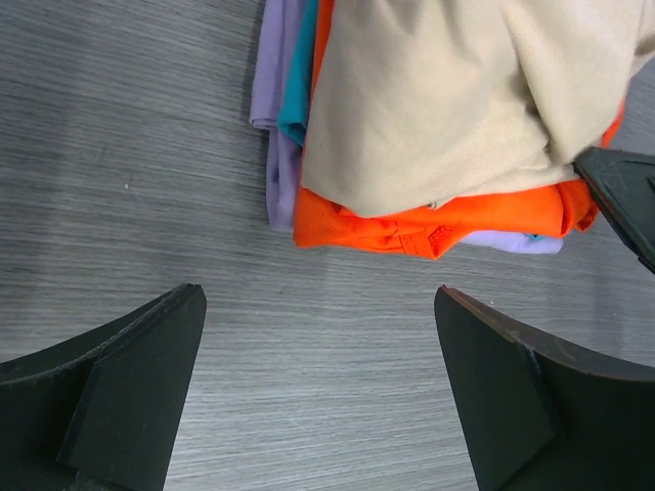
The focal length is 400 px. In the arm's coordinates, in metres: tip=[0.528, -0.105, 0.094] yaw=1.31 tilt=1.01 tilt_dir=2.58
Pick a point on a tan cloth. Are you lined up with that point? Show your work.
Tan cloth: at (446, 99)
Where the gripper would land if it went straight down: (261, 289)
Offset right in the picture ≈ 0.047 m
Offset up in the picture ≈ 0.078 m
Picture right, in the arm's axes = (cos(yaw), sin(yaw)) = (cos(1.31), sin(1.31)) = (0.258, 0.966)
Picture up, in the arm's axes = (-sin(yaw), cos(yaw)) = (-0.966, 0.258)
Move = offset right × picture right + offset up × picture up = 0.047 × (0.258, 0.966) + 0.078 × (-0.966, 0.258) = (-0.063, 0.066) m
Target = tip + move = (0.528, -0.105) + (-0.063, 0.066) = (0.465, -0.039) m
Length of the move = √((-0.063)² + 0.066²) = 0.091 m
Lined up (within 0.02 m)? 0.091 ≥ 0.02, so no
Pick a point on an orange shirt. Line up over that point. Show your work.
Orange shirt: at (551, 210)
Where the gripper would land if it went straight down: (261, 289)
Offset right in the picture ≈ 0.168 m
Offset up in the picture ≈ 0.048 m
Picture right, in the arm's axes = (cos(yaw), sin(yaw)) = (cos(1.31), sin(1.31)) = (0.258, 0.966)
Picture up, in the arm's axes = (-sin(yaw), cos(yaw)) = (-0.966, 0.258)
Move = offset right × picture right + offset up × picture up = 0.168 × (0.258, 0.966) + 0.048 × (-0.966, 0.258) = (-0.003, 0.175) m
Target = tip + move = (0.528, -0.105) + (-0.003, 0.175) = (0.525, 0.070) m
Length of the move = √((-0.003)² + 0.175²) = 0.175 m
Lined up before moving (within 0.02 m)? 0.175 ≥ 0.02, so no
